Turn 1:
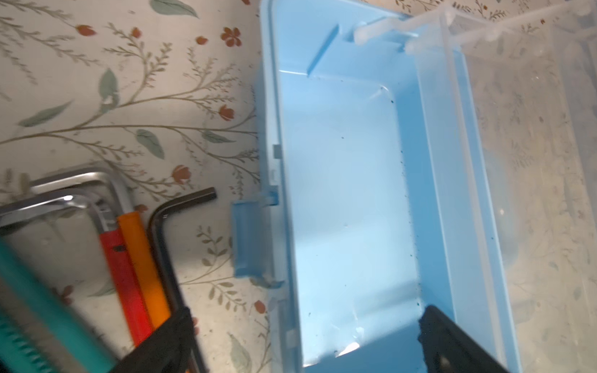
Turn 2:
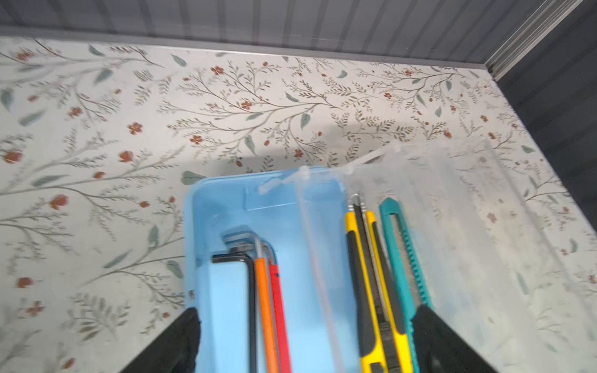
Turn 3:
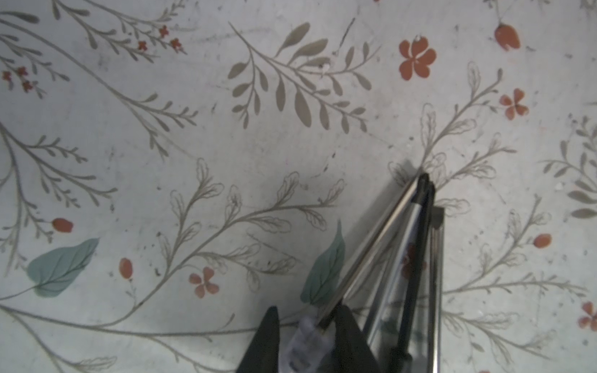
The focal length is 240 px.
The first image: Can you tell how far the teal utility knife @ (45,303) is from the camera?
130 mm
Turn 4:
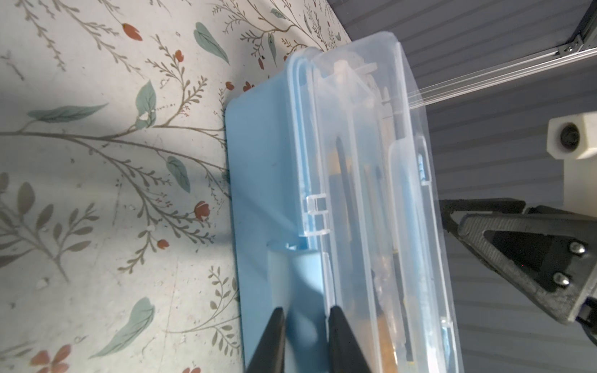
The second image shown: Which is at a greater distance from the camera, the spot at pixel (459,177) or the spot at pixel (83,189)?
The spot at pixel (459,177)
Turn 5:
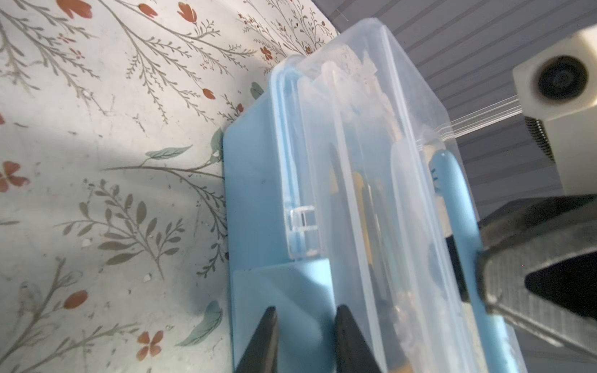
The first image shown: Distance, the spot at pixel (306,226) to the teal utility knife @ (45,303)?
152 mm
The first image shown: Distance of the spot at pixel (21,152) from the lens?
143 mm
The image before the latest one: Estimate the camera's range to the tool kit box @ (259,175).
160 mm
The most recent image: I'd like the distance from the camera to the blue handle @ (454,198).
94 mm
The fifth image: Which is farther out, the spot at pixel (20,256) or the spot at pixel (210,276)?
The spot at pixel (210,276)
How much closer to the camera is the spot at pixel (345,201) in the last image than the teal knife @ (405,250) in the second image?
120 mm
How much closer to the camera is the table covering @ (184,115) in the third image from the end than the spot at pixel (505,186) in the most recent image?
538 mm
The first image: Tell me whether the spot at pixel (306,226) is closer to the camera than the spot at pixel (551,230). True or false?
True
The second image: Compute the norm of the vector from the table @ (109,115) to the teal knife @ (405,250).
382 mm
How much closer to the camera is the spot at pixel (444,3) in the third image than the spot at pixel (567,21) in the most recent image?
349 mm
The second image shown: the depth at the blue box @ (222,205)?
271 mm
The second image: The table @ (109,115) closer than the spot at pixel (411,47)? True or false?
True
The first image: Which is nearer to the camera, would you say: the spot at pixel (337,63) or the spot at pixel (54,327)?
The spot at pixel (54,327)
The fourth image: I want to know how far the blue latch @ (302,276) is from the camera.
92 mm
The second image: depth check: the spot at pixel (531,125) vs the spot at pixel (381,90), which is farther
The spot at pixel (531,125)
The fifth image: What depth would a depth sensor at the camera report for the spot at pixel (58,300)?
107 mm
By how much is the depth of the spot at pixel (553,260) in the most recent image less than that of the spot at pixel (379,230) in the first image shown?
134 mm
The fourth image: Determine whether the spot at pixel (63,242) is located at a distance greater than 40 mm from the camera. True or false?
True
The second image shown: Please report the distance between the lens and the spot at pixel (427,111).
451 mm
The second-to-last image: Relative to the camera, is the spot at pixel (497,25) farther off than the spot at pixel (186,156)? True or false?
True
